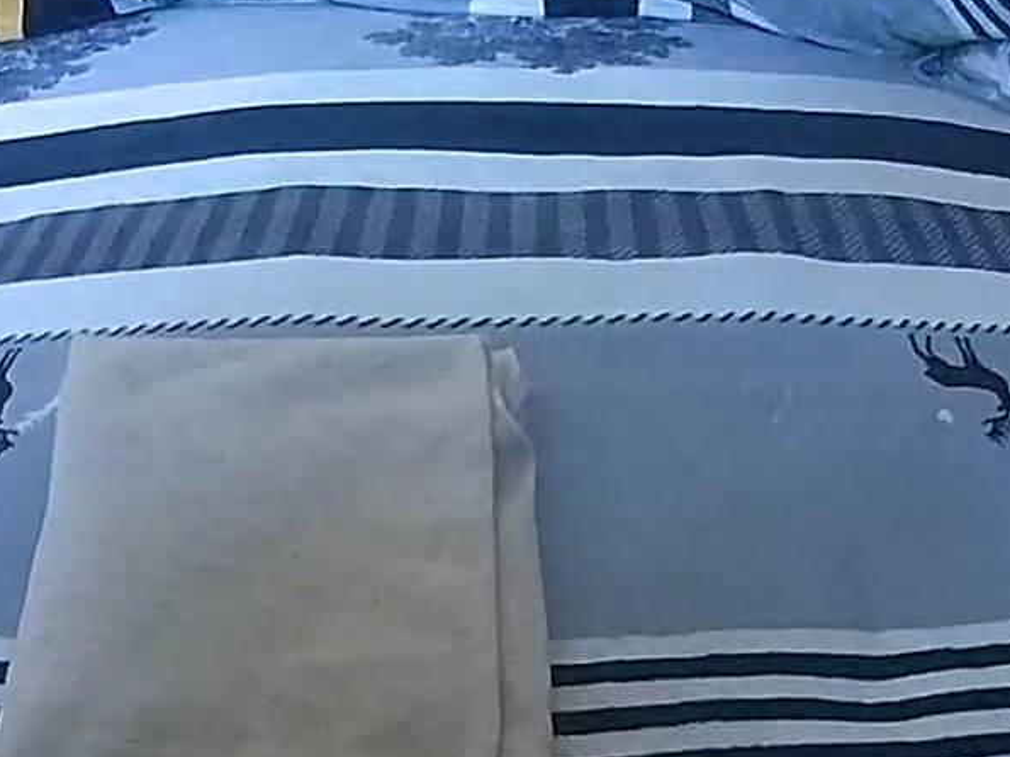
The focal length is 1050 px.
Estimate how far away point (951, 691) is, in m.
0.42
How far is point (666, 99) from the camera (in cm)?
84.4
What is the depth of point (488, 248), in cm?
68.4
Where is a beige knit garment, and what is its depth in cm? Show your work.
Location: (289, 616)
Opposite edges: (8, 668), (550, 665)
Size in the image = √((550 − 8)² + (668 − 665)²) = 542 px
True size ≈ 23.3 cm
Depth = focal length × true size / size in the image = 1050 × 23.3 / 542 = 45.1 cm
